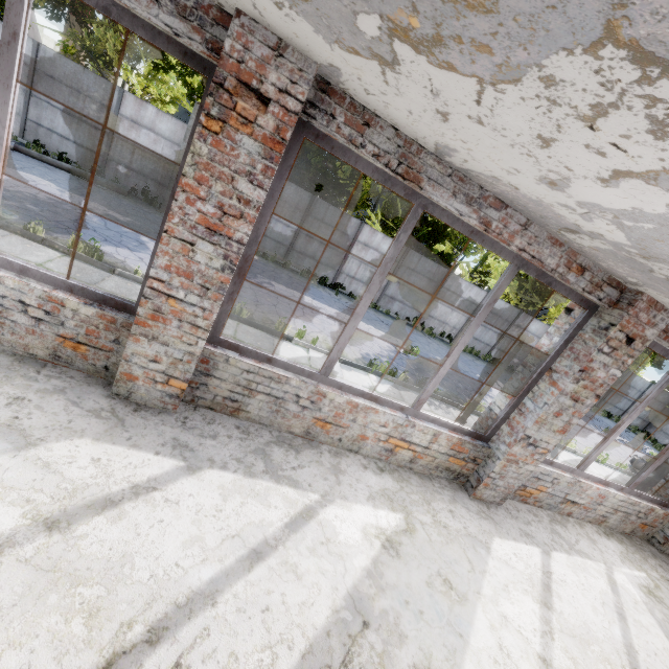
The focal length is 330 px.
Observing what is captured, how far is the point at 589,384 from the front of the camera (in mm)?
4000

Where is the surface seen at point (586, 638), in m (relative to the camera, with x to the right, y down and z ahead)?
(2.53, 3.05, 3.36)

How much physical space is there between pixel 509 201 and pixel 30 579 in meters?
4.27

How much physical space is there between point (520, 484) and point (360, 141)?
4.71 meters

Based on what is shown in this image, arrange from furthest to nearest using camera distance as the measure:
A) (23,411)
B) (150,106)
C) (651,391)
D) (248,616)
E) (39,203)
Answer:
(150,106), (39,203), (651,391), (23,411), (248,616)

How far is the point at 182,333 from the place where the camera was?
2.99m

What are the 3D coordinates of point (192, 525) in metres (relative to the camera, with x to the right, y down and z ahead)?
(-1.04, 1.40, 2.46)

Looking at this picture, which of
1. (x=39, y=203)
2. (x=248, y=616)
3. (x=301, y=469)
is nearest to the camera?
(x=248, y=616)

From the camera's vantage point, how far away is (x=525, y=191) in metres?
2.58

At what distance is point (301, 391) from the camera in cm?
367

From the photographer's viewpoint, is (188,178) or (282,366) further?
(282,366)

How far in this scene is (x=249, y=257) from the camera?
10.2 ft

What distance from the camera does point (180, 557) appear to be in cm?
224

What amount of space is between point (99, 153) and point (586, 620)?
66.0 ft

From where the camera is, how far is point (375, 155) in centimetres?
280

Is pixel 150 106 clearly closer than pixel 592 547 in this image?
No

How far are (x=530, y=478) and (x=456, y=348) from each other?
2.63 m

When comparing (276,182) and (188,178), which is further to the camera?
(276,182)

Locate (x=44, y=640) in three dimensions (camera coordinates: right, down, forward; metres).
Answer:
(-1.42, 1.50, 1.64)

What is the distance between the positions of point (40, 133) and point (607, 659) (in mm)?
21666

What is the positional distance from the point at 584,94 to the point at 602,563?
6081 millimetres

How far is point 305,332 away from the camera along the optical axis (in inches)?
388

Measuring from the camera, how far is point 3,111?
2.42 m
